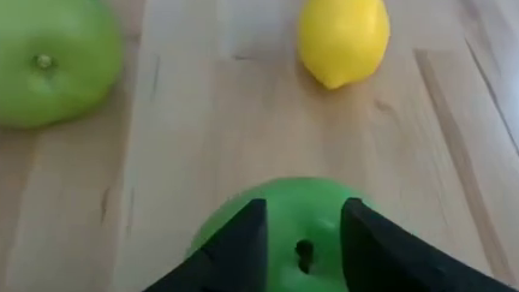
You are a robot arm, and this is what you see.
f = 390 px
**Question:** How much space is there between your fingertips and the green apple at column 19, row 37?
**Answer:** approx. 14 centimetres

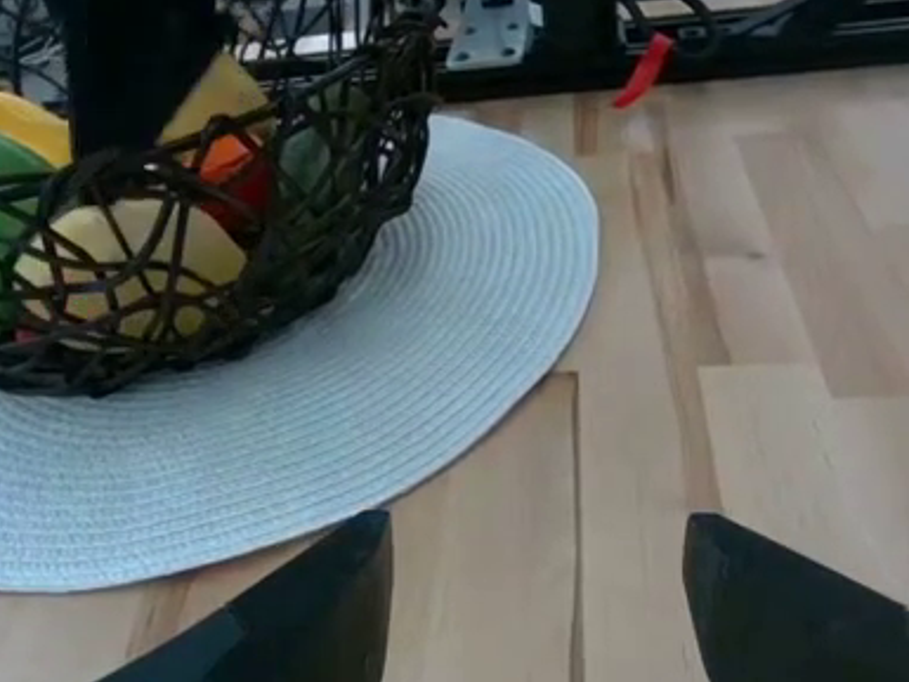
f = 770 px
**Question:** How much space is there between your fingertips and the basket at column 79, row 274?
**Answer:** approx. 22 centimetres

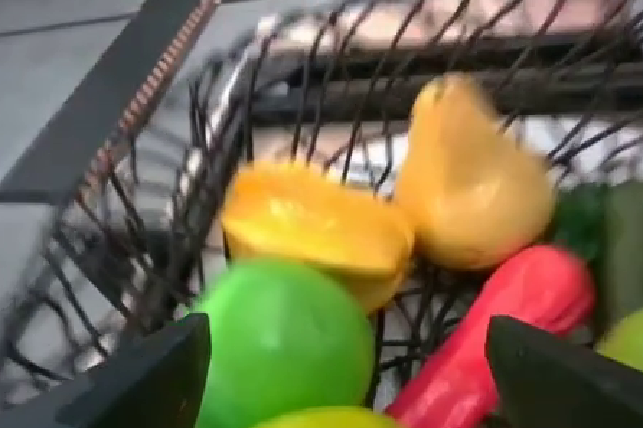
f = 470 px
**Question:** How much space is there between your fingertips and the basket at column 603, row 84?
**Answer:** approx. 28 centimetres

